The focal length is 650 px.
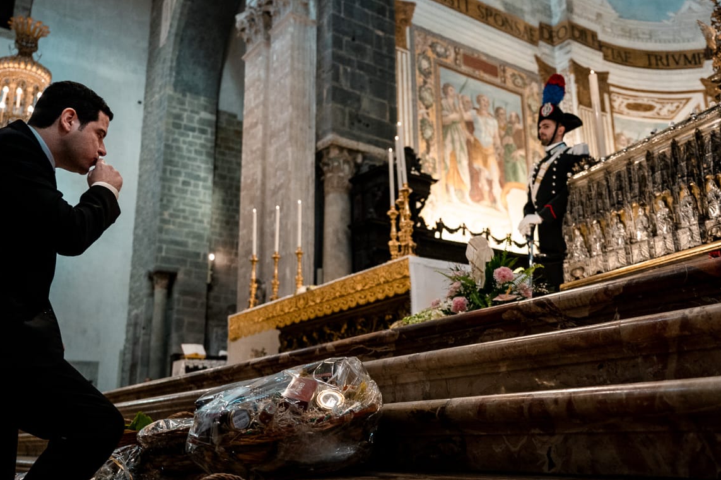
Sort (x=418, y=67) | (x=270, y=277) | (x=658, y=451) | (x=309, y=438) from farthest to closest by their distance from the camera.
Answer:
(x=418, y=67) → (x=270, y=277) → (x=309, y=438) → (x=658, y=451)

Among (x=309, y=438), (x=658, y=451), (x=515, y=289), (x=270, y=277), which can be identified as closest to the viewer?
(x=658, y=451)

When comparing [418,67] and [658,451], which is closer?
[658,451]

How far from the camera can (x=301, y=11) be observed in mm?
9220

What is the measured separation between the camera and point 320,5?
9.33m

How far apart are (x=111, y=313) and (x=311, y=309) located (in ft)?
31.3

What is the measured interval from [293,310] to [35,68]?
8.16 m

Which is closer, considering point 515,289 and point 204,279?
point 515,289

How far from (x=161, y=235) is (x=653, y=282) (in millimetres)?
12356

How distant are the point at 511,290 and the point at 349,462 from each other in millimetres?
2057

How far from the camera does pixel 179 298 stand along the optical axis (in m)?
13.3

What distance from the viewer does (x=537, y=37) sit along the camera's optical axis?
11928 mm

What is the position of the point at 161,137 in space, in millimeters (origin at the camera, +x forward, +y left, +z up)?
(14140, 4183, 2175)

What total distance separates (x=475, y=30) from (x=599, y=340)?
10002 millimetres

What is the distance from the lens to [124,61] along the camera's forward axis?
51.6 ft

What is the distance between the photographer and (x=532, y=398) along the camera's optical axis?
174 centimetres

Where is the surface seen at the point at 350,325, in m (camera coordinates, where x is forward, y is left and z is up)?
(6.17, 0.09, -0.80)

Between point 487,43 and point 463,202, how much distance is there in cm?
310

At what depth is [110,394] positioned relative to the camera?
226 inches

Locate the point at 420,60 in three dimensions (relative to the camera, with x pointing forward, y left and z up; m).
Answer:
(10.13, -0.94, 2.80)

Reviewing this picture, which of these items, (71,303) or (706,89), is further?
(71,303)

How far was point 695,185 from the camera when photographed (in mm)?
3793

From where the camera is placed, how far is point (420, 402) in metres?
2.15
